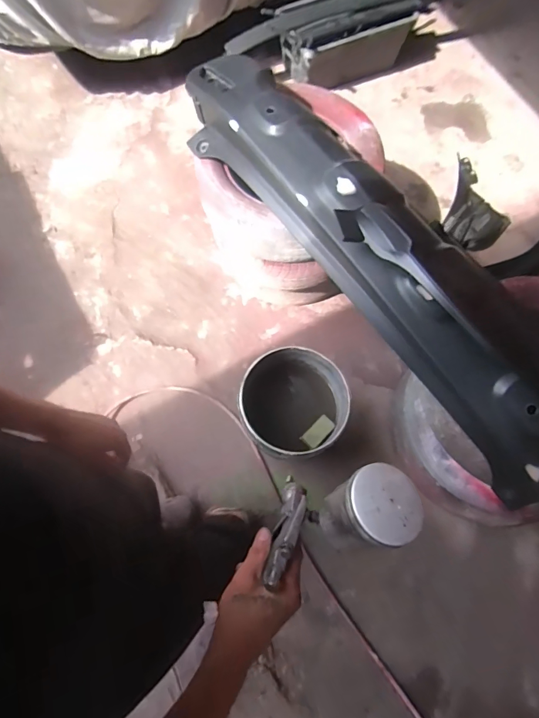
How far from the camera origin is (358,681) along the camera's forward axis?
3.730ft

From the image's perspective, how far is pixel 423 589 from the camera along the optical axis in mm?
1321

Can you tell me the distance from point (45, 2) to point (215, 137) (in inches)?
36.86

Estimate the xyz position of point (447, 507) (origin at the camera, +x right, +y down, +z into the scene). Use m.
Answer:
(0.543, 0.455, 1.212)

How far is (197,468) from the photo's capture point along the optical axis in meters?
1.417

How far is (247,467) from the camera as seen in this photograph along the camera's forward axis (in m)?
1.374

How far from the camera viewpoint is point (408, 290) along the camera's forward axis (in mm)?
768

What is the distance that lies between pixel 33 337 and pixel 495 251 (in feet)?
5.975

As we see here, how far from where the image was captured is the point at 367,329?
144.2cm

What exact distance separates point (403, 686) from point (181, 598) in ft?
3.179

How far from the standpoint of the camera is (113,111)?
1757mm

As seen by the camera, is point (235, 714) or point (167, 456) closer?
point (235, 714)

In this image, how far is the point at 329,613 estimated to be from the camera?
1.246 metres

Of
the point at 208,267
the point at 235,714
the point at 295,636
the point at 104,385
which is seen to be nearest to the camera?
the point at 235,714

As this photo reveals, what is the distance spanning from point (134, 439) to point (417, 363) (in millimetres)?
959

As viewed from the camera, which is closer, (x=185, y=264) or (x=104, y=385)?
(x=104, y=385)

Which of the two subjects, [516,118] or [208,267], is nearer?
[208,267]

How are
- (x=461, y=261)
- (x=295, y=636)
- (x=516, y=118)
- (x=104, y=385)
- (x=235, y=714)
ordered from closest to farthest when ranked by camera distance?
(x=461, y=261) → (x=235, y=714) → (x=295, y=636) → (x=104, y=385) → (x=516, y=118)

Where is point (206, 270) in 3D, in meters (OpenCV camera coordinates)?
(-0.249, -0.348, 1.561)

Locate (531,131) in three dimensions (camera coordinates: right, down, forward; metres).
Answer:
(1.189, -1.037, 1.802)

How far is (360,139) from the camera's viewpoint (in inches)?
44.32

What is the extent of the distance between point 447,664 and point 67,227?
6.769ft

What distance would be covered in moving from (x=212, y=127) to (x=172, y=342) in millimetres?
733
